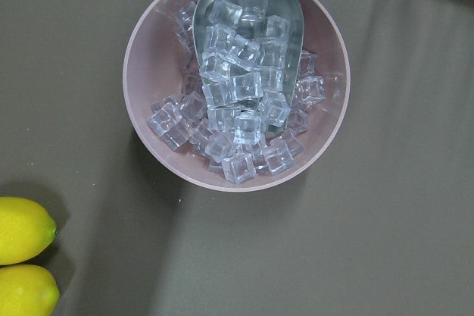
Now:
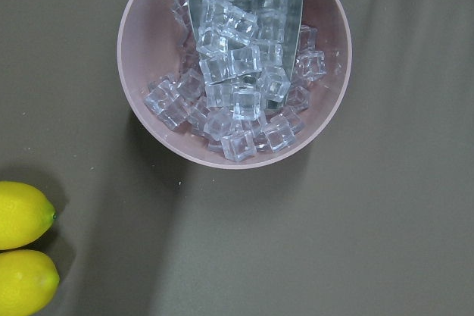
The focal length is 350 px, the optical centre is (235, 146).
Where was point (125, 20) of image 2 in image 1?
[131, 45]
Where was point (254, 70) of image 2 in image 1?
[256, 95]
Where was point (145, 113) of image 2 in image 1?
[148, 133]
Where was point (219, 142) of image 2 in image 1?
[219, 164]
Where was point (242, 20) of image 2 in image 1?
[245, 47]
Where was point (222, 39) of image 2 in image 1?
[225, 64]
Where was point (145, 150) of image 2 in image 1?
[146, 167]
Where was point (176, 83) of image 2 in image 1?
[178, 104]
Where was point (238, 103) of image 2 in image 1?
[239, 127]
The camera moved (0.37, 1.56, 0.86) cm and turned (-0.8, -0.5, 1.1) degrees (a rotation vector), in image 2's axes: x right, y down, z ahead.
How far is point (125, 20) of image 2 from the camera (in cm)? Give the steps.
Same point in image 1: (131, 45)
Lens distortion: small
Without the rotation = (131, 45) rotated by (0.8, 0.5, -1.1) degrees = (132, 42)
Parallax in y = 42 - 20 = 22 px
Pixels from centre = 42 - 146 = -104 px
Depth = (focal length × move down - pixels from centre × move ahead) / parallax = (350 × 1.56 - (-104) × 0.86) / 22 = (546 - (-89.44)) / 22 = 635.44 / 22 = 28.9 cm
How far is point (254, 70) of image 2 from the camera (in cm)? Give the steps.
Same point in image 1: (256, 95)
Lens distortion: small
Without the rotation = (256, 95) rotated by (0.8, 0.5, -1.1) degrees = (258, 90)
Parallax in y = 90 - 70 = 20 px
Pixels from centre = 90 - 146 = -56 px
Depth = (focal length × move down - pixels from centre × move ahead) / parallax = (350 × 1.56 - (-56) × 0.86) / 20 = (546 - (-48.16)) / 20 = 594.16 / 20 = 29.7 cm
